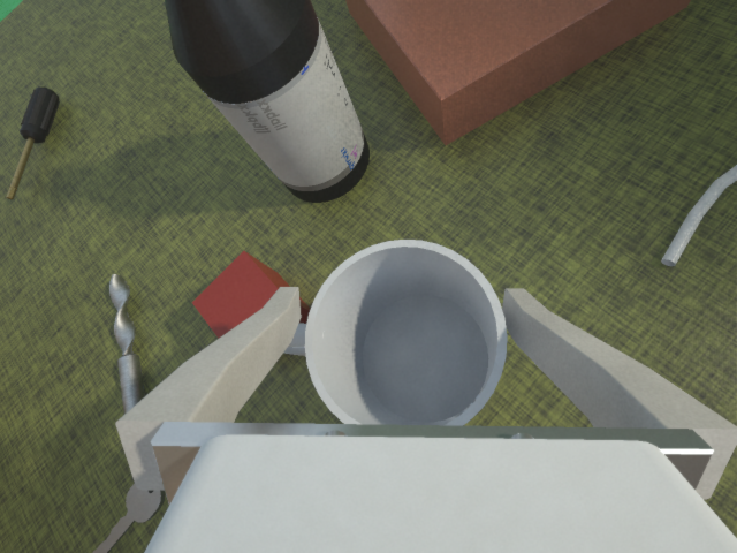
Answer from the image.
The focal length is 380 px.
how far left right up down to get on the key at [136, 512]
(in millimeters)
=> 145 mm to the left, 142 mm down
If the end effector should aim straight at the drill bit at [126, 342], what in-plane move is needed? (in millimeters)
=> 171 mm to the left, 69 mm down
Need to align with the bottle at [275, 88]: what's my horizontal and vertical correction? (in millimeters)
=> 53 mm to the left, 78 mm up
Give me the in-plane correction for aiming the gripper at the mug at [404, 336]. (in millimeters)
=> 7 mm to the right, 45 mm down
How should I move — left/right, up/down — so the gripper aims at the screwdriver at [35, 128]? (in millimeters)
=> 311 mm to the left, 58 mm up
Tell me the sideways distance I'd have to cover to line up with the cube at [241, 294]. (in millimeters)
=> 80 mm to the left
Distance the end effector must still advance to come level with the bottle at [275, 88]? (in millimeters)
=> 52 mm
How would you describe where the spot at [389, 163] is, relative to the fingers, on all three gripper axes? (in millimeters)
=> 1 mm to the left, 39 mm up, 128 mm forward
